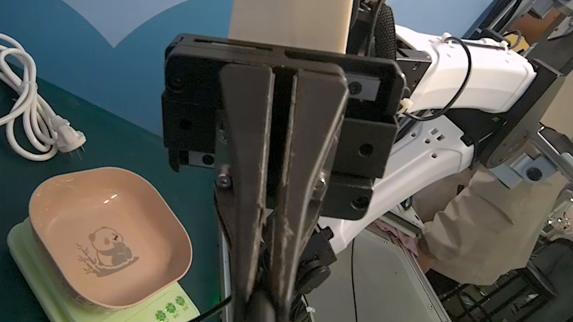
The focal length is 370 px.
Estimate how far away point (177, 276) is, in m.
0.357
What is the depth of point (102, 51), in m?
0.583
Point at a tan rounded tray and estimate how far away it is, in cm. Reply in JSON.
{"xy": [108, 229], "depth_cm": 38.1}
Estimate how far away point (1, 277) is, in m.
0.325
